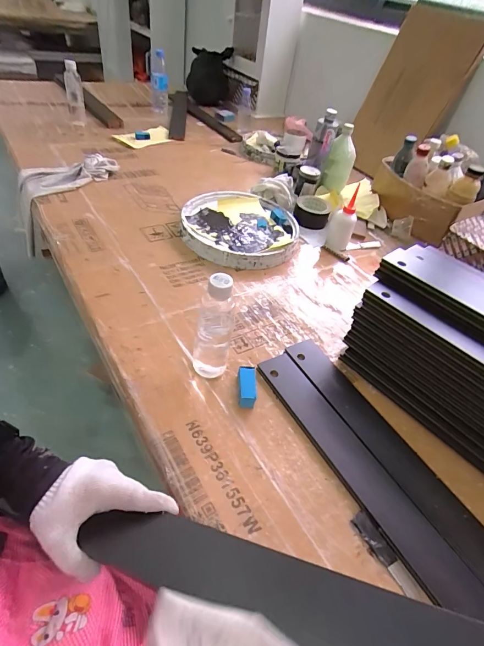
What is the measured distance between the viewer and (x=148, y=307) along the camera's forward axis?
644 millimetres

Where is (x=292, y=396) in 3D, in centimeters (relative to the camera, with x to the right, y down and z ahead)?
(8.2, 11.8, 55.7)

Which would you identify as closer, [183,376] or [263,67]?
[183,376]

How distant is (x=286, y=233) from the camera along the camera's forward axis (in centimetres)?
83.5

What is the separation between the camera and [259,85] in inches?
49.87

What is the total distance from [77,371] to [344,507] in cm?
120.8

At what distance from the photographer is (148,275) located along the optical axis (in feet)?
2.307

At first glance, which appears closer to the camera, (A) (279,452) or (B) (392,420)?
(A) (279,452)

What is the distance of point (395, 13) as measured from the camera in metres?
1.104

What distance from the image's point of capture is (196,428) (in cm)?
49.1

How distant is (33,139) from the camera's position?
0.982 metres

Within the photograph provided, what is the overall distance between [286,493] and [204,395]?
0.180m

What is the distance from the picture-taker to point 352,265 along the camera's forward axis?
0.842 metres

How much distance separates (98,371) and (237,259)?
0.888m

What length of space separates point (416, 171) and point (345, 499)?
2.693ft

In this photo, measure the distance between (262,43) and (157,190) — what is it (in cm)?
73.1

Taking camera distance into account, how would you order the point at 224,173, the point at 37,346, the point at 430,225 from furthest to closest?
the point at 37,346 → the point at 224,173 → the point at 430,225

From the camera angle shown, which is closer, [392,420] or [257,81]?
[392,420]

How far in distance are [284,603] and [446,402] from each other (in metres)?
0.405

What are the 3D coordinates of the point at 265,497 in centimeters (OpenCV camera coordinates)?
(3.0, 22.2, 44.1)

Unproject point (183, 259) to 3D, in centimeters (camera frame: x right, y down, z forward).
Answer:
(-12.6, -13.6, 75.1)

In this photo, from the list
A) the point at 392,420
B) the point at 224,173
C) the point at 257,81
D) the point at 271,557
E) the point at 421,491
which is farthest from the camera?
the point at 257,81

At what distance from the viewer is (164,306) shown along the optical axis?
2.130ft
